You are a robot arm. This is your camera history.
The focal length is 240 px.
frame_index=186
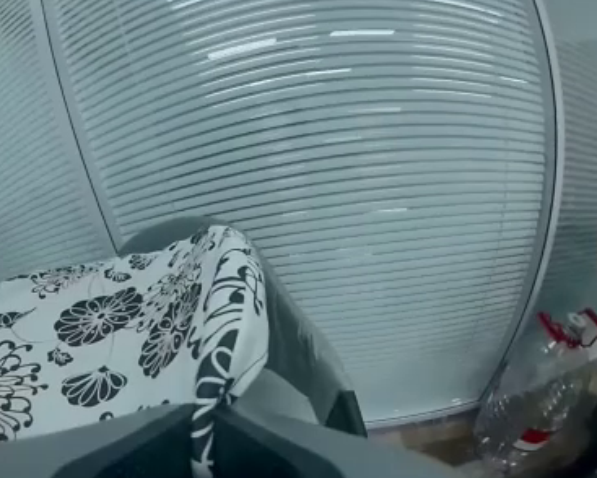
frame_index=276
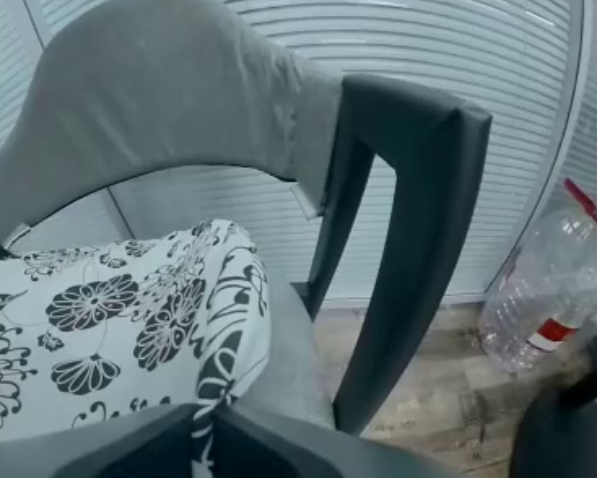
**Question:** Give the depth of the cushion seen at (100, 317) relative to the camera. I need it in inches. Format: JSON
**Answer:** {"result_in": 6.3}

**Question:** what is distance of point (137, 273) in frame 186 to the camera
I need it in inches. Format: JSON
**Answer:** {"result_in": 8.9}

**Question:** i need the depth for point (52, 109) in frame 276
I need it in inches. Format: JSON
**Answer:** {"result_in": 8.8}

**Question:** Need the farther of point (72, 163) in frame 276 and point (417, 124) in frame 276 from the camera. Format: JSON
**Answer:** {"result": "point (72, 163) in frame 276"}

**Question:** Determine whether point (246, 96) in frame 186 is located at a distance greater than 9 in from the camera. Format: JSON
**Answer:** {"result": true}

